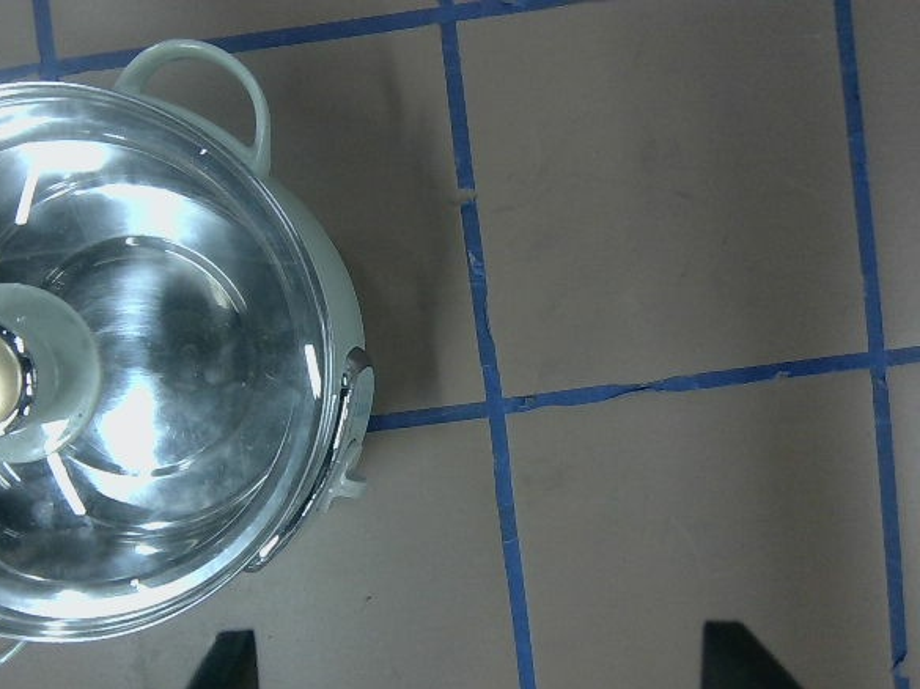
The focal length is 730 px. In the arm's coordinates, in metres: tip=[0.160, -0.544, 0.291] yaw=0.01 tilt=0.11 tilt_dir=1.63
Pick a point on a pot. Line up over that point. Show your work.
Pot: at (145, 384)
Spot straight below the gripper: (444, 469)
Gap right in the image: about -0.145 m
Gap up in the image: about 0.056 m
Image right, in the arm's axes = (cos(yaw), sin(yaw)) = (cos(0.01), sin(0.01)) = (1.000, 0.010)
Image up, in the arm's axes = (-sin(yaw), cos(yaw)) = (-0.010, 1.000)
Move = gap right * image right + gap up * image up = -0.145 * (1.000, 0.010) + 0.056 * (-0.010, 1.000) = (-0.146, 0.055) m
New position = tip + move = (0.160, -0.544) + (-0.146, 0.055) = (0.014, -0.489) m
Distance to move = sqrt((-0.146)^2 + 0.055^2) = 0.156 m
Lined up to begin with (within 0.02 m)? 0.156 >= 0.02, so no
